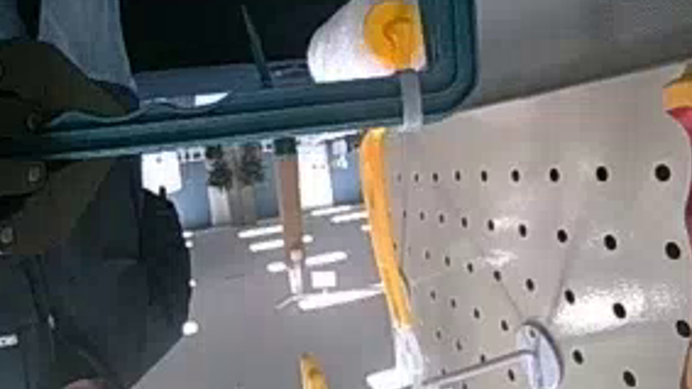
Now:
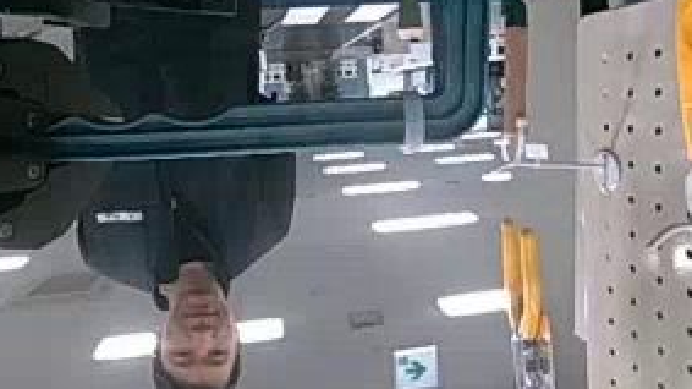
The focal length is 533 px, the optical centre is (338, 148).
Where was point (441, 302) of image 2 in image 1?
[370, 379]
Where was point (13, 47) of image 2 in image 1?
on the gripper
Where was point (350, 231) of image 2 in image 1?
[273, 313]
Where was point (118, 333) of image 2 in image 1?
out of view
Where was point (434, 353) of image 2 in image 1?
out of view
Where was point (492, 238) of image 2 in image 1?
hidden
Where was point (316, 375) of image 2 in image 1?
out of view
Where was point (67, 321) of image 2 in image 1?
out of view
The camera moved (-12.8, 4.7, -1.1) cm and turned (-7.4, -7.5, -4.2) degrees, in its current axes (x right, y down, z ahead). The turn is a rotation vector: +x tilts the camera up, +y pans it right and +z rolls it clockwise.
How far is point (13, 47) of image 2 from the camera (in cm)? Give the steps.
In image 1: it moves with the camera, so can't triangulate
Estimated depth ≈ 11.0 cm
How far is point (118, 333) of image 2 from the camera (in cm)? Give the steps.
In image 1: out of view, so can't triangulate
Estimated depth ≈ 359.0 cm
